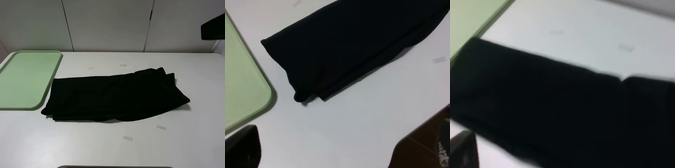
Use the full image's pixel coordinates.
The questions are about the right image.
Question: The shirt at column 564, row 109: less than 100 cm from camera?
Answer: Yes

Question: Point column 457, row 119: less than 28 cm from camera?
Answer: No

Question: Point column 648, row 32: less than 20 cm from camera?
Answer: No

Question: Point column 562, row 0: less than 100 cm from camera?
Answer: Yes

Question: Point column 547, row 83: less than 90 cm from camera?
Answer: Yes

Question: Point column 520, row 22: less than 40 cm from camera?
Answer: No

